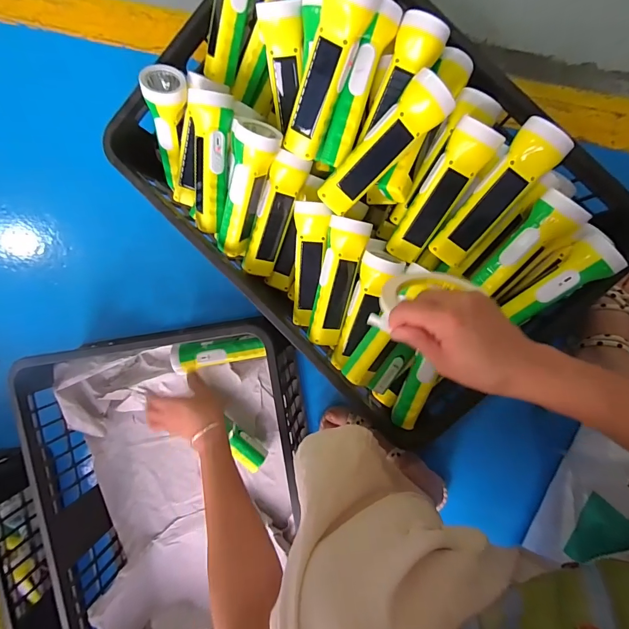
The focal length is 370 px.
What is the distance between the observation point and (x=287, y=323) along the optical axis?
487 millimetres

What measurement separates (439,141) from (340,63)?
0.14 m

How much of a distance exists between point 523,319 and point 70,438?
0.72 meters

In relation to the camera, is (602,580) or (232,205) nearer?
(602,580)

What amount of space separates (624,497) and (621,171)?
0.45 meters

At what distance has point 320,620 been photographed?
21.4 cm

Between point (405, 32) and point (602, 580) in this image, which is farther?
point (405, 32)

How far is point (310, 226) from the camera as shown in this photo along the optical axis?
1.572 feet

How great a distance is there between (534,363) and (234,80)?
483 mm

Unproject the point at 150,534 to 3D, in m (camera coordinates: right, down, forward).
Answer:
(-0.297, 0.399, 0.671)

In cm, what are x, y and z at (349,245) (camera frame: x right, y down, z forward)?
(4.3, -8.5, 45.4)

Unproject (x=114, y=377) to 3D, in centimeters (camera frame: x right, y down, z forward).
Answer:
(-34.4, 10.8, 63.6)

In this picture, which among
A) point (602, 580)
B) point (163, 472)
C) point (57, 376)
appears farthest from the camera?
point (163, 472)

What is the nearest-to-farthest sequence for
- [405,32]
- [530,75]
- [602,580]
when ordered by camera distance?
[602,580], [405,32], [530,75]

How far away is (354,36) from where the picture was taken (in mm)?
365

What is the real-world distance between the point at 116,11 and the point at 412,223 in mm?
621

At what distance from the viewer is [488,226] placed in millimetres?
416

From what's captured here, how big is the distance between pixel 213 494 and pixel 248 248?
0.31 meters

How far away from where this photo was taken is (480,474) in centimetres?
59.8

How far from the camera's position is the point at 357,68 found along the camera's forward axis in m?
0.40

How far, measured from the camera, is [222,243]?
505 millimetres

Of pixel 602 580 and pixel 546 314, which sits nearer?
pixel 602 580

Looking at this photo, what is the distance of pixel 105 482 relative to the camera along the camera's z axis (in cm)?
67.3
